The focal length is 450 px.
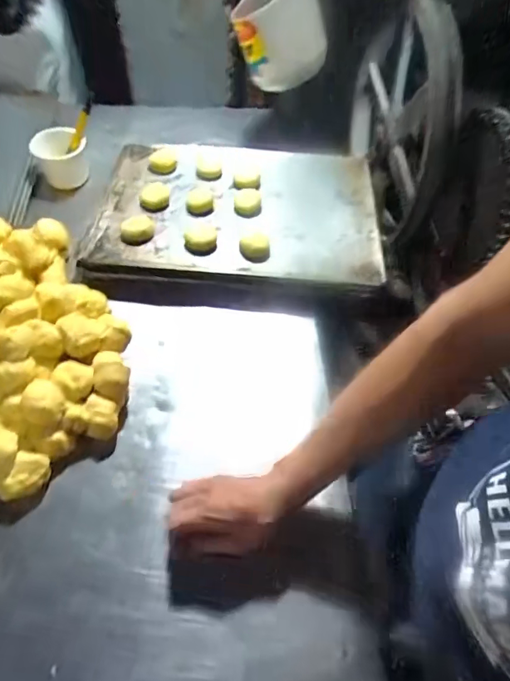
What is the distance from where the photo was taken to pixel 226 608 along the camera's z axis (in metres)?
0.460

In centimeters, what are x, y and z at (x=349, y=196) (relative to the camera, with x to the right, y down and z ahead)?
(17.4, -26.3, 81.8)

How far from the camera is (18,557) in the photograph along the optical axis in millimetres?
476

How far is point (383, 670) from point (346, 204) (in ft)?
2.234

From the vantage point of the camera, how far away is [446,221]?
891 millimetres

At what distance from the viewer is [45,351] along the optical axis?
1.820ft

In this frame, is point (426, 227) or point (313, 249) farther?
point (426, 227)

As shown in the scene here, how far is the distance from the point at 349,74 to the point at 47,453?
92.2 centimetres

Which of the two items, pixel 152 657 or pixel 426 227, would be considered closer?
pixel 152 657

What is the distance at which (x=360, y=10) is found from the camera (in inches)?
26.52

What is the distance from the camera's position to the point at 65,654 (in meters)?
0.426

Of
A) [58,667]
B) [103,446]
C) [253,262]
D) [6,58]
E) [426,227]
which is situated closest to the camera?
[58,667]

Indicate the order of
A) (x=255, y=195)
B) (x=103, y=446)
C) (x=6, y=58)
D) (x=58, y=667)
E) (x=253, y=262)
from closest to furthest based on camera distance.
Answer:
1. (x=58, y=667)
2. (x=103, y=446)
3. (x=253, y=262)
4. (x=255, y=195)
5. (x=6, y=58)

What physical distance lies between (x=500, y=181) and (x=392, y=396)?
62.5cm

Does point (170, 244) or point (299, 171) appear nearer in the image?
point (170, 244)

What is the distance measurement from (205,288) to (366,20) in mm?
514

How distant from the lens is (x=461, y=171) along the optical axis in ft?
2.690

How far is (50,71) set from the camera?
102.3 centimetres

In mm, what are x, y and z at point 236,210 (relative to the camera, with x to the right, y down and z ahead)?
(-32, -224, 771)

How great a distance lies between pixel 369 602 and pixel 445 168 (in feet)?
2.369

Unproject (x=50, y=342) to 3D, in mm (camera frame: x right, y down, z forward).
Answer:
(-254, 2, 554)

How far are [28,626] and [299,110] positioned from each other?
1086mm

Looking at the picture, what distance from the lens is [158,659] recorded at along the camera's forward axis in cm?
42.8
